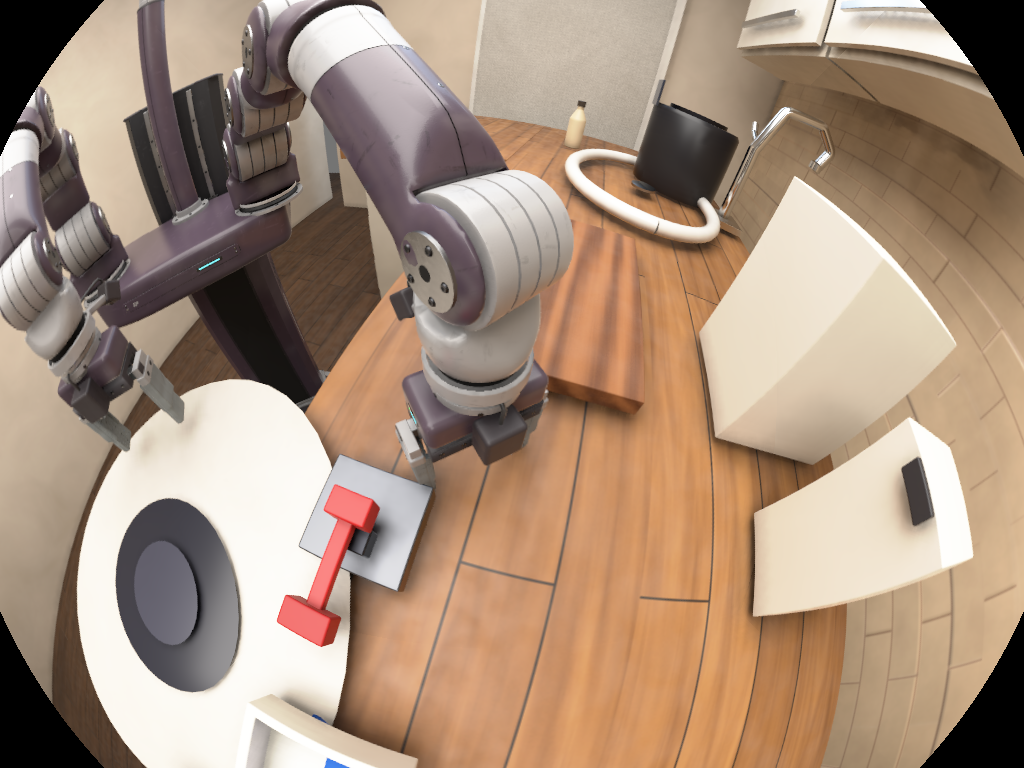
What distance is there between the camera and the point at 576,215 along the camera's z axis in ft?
2.291

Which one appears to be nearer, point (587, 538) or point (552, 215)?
point (552, 215)

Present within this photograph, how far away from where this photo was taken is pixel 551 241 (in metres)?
0.131

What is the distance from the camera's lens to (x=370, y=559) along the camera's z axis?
0.786 ft

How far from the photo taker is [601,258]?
52.6 centimetres

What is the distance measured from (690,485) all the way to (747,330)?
20.8 cm

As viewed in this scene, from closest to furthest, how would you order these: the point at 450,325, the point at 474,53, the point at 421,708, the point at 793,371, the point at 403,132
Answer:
the point at 403,132 < the point at 450,325 < the point at 421,708 < the point at 793,371 < the point at 474,53

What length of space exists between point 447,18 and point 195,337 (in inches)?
97.04

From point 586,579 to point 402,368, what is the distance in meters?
0.308

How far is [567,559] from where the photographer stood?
28.8 centimetres

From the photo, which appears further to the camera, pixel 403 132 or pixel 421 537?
pixel 421 537

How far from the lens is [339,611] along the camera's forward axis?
0.210m

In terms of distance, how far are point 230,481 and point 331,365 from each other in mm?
1342

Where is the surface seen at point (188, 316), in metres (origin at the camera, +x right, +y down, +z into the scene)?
(-2.046, -0.427, 1.406)

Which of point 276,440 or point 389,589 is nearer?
point 389,589

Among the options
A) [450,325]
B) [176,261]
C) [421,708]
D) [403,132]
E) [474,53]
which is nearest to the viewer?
[403,132]

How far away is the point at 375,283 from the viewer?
181.8 cm

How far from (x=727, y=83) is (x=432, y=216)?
2.292 meters

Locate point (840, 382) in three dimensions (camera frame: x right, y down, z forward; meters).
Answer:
(0.362, -0.002, 0.246)

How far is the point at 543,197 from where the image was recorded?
12.7 centimetres

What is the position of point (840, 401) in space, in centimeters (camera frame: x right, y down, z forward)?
(38.9, 2.1, 26.5)

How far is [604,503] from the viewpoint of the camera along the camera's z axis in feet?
1.069

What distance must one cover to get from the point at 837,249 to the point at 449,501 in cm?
45.7
